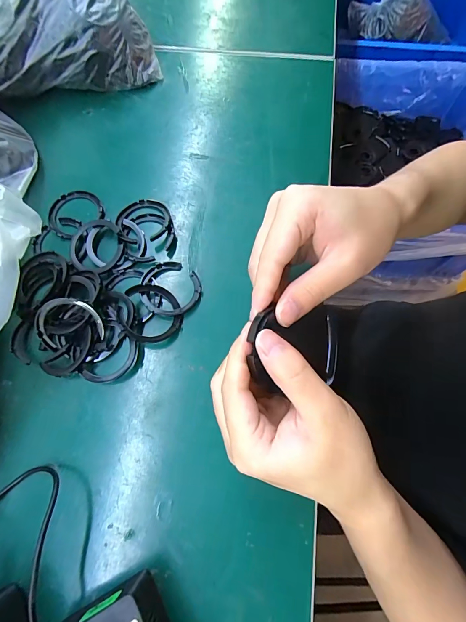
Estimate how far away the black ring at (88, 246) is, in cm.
28.5
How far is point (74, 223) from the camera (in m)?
0.30
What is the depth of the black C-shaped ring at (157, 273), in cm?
27.5
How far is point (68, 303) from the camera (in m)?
0.25
